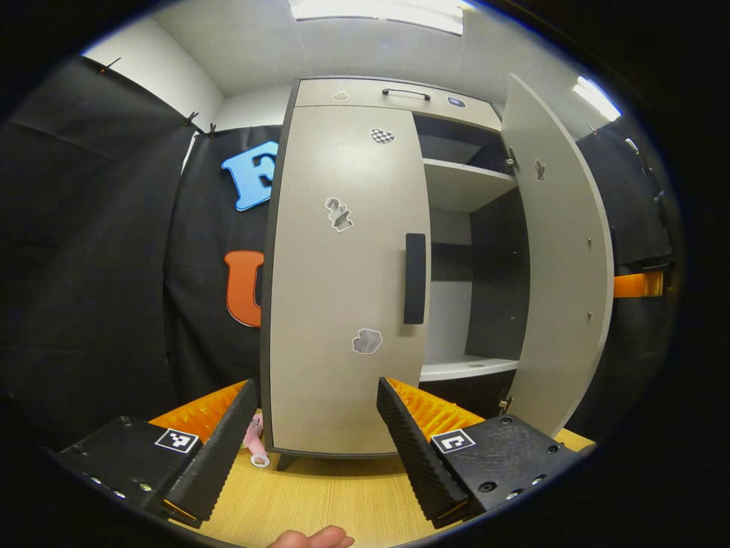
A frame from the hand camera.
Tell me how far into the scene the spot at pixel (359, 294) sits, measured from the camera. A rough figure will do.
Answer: Roughly 37 cm
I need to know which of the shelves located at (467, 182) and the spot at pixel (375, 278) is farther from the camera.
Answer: The shelves located at (467, 182)
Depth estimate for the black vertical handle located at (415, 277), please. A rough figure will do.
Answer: Roughly 34 cm
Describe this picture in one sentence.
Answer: A fisheye view past two black and orange gripper jaws shows a pale cabinet with its right door open, standing on a wooden surface in front of black curtains, with a person's fingertips at the bottom edge.
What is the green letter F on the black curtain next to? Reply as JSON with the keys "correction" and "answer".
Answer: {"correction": "The letter F is blue, not green.", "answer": "It is next to the left side of the cabinet, above a red-orange letter."}
